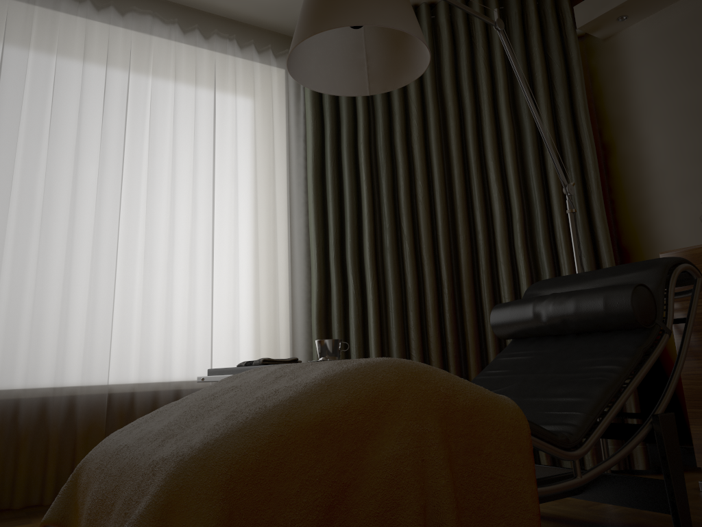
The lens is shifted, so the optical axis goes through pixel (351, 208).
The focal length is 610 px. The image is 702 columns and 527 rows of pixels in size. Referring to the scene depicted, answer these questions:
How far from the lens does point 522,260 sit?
2.98m

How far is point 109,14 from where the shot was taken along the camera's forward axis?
300 cm

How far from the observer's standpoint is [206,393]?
4.65ft

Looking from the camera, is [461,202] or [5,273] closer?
[5,273]

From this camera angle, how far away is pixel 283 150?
3.39 meters

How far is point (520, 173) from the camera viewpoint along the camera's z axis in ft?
10.4

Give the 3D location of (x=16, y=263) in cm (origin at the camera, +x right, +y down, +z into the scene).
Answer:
(-139, 23, 251)

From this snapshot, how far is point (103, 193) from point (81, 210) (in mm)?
120

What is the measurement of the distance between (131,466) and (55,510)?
13.7 inches

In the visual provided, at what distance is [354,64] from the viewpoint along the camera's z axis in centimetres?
211

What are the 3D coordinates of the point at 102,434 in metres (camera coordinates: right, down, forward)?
(-1.03, 0.94, 2.52)

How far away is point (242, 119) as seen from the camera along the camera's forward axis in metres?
3.29

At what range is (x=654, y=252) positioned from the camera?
2.94 m

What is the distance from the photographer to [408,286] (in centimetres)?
305

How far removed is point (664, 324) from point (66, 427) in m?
2.28

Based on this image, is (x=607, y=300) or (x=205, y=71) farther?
(x=205, y=71)

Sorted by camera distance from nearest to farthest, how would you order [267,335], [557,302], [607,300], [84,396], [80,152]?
[607,300]
[557,302]
[84,396]
[80,152]
[267,335]

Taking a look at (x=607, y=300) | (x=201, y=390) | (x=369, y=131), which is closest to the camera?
(x=201, y=390)

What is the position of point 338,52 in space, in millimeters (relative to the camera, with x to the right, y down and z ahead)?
(-44, -541, 2097)

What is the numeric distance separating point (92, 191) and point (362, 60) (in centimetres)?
145

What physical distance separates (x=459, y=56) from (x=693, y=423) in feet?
6.79

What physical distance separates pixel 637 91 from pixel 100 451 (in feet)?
9.57
